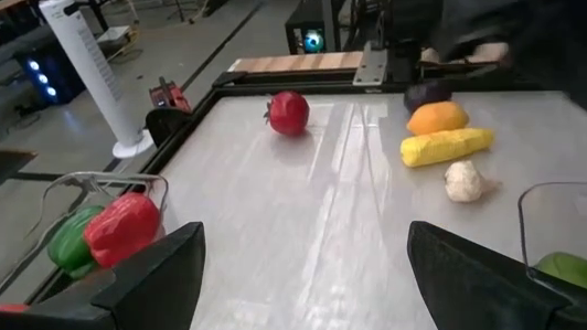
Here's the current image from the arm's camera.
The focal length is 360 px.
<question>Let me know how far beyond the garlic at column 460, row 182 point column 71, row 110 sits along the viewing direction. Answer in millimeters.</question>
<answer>2719 millimeters</answer>
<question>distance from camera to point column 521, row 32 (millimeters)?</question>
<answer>214 millimeters</answer>
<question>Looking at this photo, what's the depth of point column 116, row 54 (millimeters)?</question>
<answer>4217 millimeters</answer>
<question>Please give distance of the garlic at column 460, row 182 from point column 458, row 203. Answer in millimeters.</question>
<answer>31 millimeters</answer>
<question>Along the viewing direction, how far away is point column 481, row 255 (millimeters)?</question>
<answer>82 millimeters</answer>
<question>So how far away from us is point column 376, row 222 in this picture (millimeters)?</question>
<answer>423 millimeters</answer>
